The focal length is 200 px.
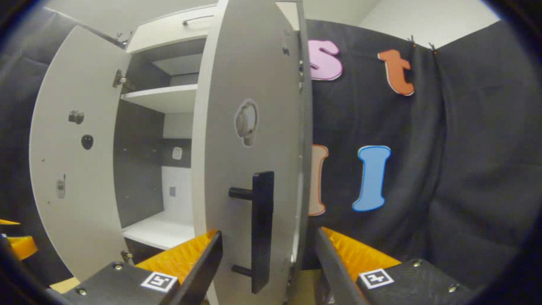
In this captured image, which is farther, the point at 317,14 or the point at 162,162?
the point at 317,14

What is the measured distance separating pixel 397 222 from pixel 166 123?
3.598ft

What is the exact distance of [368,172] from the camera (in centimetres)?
68.6

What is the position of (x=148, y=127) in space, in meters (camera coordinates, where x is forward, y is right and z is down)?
(0.586, -0.449, -0.104)

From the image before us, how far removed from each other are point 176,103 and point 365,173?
0.750 metres

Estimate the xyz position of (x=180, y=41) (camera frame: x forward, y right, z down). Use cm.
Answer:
(38.7, -24.3, -34.3)

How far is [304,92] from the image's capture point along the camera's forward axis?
0.363 metres

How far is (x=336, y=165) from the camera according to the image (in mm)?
699

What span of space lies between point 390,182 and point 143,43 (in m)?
1.058

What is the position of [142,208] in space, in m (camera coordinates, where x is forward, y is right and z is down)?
(0.547, -0.469, 0.234)

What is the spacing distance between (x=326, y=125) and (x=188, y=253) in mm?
674

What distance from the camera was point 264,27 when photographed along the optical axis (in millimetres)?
233

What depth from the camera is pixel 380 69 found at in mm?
647

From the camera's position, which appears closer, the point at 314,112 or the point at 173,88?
the point at 173,88

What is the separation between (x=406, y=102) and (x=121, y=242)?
4.011ft

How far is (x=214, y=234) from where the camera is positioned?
13.9cm

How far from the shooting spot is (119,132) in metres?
0.433

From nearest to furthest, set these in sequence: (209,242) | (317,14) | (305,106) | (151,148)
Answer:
1. (209,242)
2. (305,106)
3. (151,148)
4. (317,14)

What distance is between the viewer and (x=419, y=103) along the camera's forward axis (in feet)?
2.041

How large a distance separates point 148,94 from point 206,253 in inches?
19.81

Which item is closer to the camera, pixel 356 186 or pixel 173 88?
pixel 173 88

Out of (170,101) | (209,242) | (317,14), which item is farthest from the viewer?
(317,14)

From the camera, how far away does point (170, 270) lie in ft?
0.249
